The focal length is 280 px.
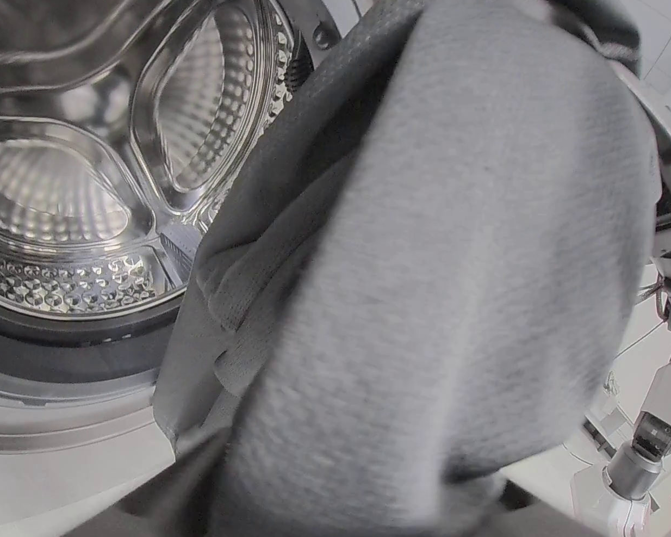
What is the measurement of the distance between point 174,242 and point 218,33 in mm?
317

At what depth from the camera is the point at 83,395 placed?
5.94 inches

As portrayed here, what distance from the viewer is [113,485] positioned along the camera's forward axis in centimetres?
27.1

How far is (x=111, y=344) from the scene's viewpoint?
20.5 centimetres

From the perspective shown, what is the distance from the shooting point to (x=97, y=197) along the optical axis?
0.321 metres

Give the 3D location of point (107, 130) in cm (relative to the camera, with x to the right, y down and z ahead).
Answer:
(-28.8, -18.1, 27.5)

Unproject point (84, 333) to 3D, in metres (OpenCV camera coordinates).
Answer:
(-0.221, 0.055, 0.190)

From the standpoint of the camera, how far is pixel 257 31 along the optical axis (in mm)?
311

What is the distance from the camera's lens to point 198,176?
441 millimetres

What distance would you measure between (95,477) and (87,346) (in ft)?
0.697

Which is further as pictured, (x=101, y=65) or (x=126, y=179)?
(x=126, y=179)

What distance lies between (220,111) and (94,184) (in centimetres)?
21.6

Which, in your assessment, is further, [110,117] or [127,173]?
[127,173]

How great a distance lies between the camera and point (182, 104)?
33.1 cm

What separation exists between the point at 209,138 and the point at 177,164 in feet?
0.217

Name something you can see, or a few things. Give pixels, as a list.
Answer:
- drum [61,147]

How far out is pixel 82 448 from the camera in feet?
0.570

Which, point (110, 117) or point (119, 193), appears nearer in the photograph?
point (110, 117)
